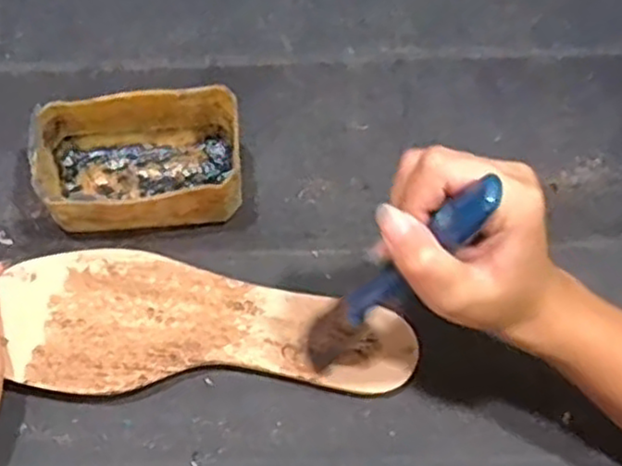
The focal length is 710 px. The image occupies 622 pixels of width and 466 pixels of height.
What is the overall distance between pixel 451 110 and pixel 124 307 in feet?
0.858

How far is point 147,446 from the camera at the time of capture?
0.383 meters

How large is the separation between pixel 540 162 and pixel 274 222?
192 millimetres

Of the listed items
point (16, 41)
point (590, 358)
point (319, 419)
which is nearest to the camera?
point (590, 358)

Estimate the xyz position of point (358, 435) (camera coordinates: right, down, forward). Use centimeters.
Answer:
(2.7, 11.5, 40.0)

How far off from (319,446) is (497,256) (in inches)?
6.31

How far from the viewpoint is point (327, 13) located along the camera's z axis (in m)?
0.514

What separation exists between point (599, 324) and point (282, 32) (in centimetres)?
28.7

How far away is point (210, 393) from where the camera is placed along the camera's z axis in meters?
0.399

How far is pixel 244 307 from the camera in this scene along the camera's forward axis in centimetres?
40.9

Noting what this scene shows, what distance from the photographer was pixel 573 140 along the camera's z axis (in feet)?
1.733

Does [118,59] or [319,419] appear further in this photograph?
[118,59]

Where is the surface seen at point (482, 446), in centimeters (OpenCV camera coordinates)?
(9.6, 12.2, 40.8)

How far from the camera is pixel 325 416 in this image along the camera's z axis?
40.3 cm

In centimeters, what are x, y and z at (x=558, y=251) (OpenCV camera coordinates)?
(15.3, 1.3, 47.0)

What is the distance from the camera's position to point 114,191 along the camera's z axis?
47.7cm

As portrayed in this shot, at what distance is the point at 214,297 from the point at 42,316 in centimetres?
9.9

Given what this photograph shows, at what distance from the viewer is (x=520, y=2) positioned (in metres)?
0.539

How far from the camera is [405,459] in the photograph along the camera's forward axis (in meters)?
0.396

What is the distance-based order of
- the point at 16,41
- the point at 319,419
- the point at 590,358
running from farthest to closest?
the point at 16,41, the point at 319,419, the point at 590,358

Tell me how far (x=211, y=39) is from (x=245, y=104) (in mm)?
51

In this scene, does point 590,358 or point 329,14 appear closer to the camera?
point 590,358

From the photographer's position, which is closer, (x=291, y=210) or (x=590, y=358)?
(x=590, y=358)
